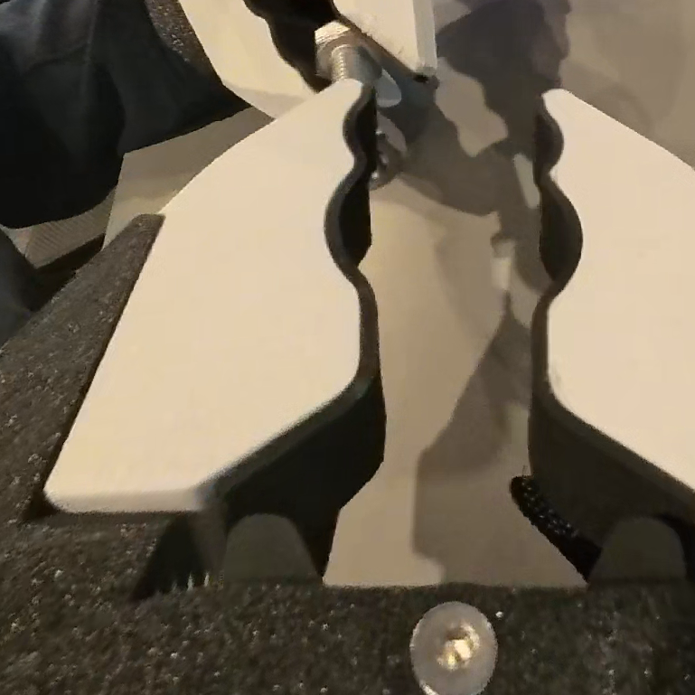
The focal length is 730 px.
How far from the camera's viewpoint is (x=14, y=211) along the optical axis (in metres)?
0.384

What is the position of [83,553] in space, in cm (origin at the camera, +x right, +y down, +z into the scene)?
(-2.0, 1.5, 6.8)

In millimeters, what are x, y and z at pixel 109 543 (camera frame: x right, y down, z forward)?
(-18, 14, 68)

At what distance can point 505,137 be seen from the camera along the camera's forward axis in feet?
0.744

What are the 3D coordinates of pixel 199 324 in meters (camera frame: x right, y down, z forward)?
(-0.015, -0.003, 0.083)

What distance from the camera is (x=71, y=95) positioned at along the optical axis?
0.331 metres

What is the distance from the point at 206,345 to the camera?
0.081m

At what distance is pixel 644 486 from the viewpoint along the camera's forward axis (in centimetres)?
6.7

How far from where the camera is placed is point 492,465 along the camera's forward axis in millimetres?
181

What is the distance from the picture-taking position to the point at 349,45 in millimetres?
157

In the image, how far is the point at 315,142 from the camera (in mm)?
105

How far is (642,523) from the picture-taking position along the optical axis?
6.2cm
